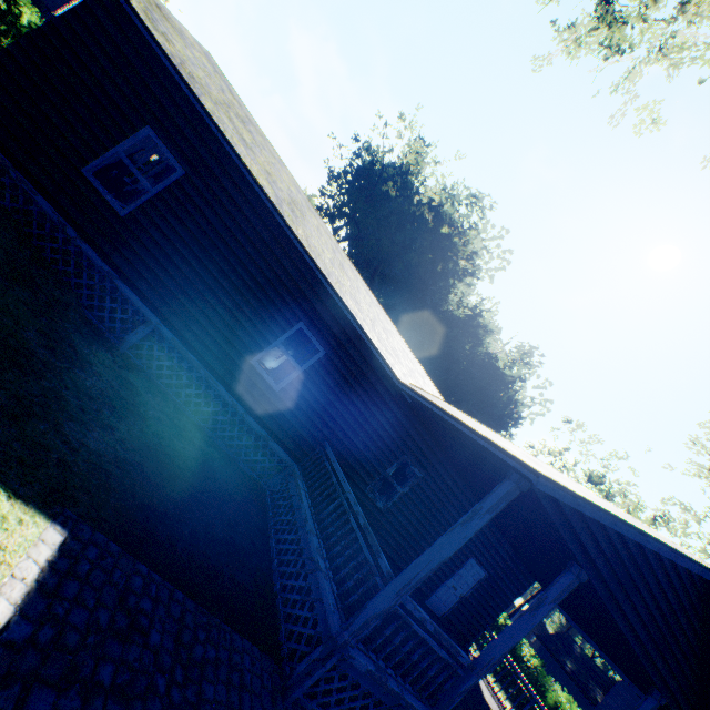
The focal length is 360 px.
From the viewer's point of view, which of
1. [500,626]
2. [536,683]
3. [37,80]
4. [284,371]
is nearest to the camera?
[37,80]

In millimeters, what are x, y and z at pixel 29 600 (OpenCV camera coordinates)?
(-2757, 2081, 3006)

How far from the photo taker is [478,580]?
12.5 metres

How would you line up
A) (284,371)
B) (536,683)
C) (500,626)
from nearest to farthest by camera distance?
(284,371)
(536,683)
(500,626)

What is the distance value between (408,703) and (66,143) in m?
11.4

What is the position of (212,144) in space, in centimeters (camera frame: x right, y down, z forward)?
(-302, -446, 753)

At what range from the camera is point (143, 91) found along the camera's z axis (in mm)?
7012

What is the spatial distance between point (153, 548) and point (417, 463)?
7595mm

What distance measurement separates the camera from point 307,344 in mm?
18797

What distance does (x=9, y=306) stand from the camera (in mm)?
5551

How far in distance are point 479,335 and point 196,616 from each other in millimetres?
39080

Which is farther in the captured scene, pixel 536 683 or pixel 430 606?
pixel 536 683

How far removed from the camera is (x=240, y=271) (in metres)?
8.19

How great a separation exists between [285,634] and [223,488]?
9.80 feet

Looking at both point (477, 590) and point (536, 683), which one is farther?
point (536, 683)

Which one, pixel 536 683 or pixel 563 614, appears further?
pixel 536 683

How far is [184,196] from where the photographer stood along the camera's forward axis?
298 inches

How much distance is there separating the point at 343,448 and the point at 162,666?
21.3 feet

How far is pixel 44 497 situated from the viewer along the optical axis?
150 inches

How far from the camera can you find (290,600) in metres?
6.09

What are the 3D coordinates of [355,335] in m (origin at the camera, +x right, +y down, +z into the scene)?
(0.01, -0.51, 9.31)

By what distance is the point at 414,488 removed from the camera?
35.6ft

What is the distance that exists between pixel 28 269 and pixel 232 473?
5764 millimetres
